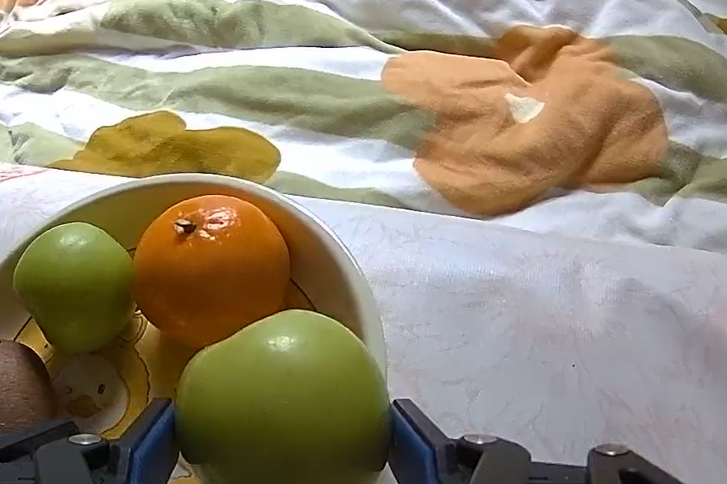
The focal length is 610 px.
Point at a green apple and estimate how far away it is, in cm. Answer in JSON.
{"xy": [284, 408], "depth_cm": 11.8}
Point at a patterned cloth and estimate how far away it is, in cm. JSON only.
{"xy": [600, 49], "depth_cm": 53.0}
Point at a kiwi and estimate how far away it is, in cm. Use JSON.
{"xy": [0, 386], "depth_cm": 21.8}
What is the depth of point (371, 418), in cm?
12.3
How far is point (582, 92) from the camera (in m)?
0.501
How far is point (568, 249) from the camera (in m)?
0.248
